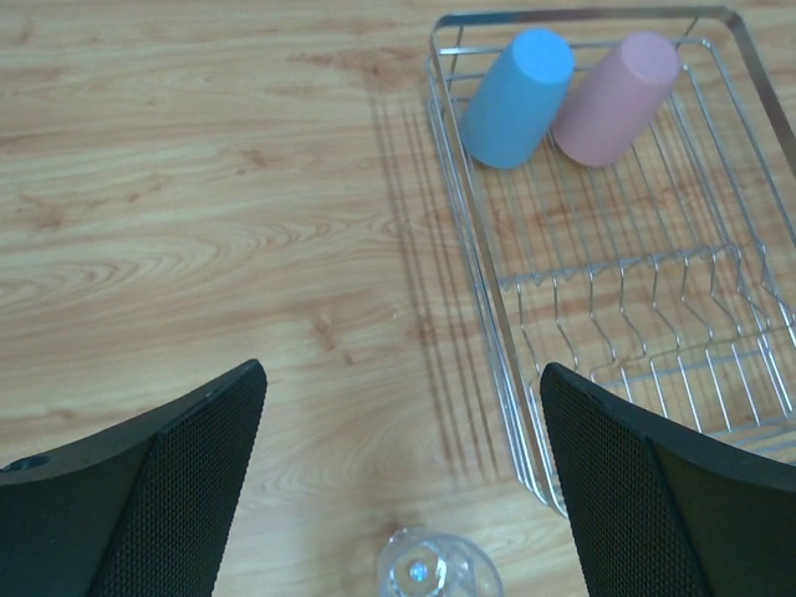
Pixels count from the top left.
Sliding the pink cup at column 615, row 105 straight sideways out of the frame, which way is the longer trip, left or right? Left.
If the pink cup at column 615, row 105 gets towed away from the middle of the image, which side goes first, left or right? Right.
